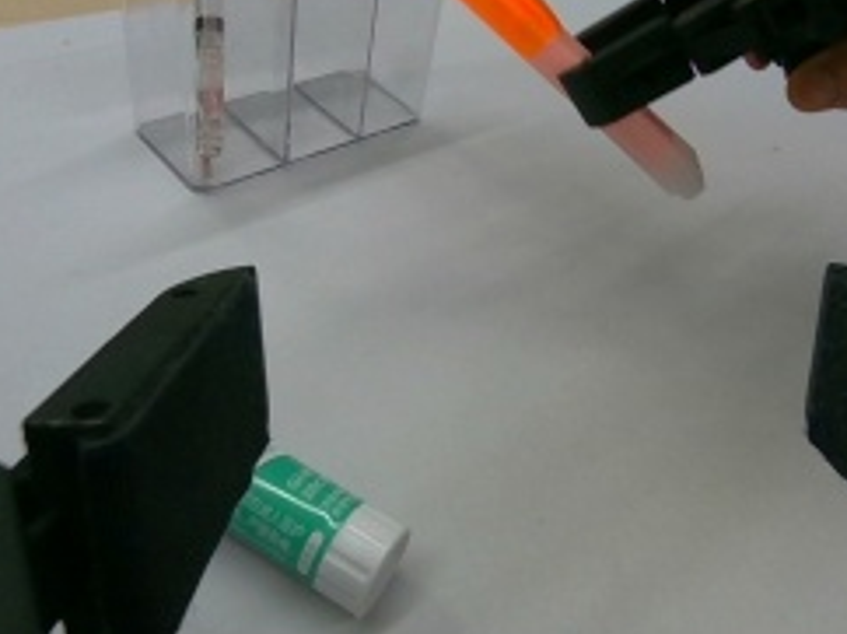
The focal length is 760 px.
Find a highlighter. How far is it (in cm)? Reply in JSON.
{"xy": [512, 5], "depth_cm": 26.2}
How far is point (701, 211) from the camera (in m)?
0.38
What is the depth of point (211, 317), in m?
0.08
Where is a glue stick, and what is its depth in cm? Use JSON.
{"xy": [316, 530], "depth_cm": 19.3}
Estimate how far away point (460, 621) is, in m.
0.20
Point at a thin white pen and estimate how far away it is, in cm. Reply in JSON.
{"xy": [204, 1], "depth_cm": 26.4}
